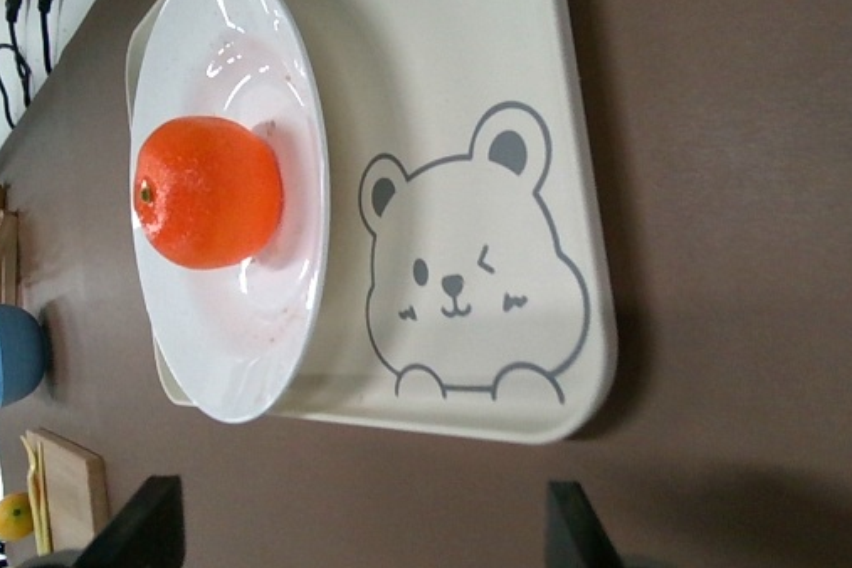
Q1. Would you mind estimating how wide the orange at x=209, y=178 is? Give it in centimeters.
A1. roughly 6.9 cm

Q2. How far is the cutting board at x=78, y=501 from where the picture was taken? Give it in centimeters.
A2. It's roughly 68.8 cm from the lens.

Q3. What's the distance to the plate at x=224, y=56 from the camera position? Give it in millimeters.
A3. That's 348 mm.

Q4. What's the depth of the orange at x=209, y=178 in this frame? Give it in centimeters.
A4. 29.5 cm.

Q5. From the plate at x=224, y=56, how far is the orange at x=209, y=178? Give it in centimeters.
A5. My estimate is 9.1 cm.

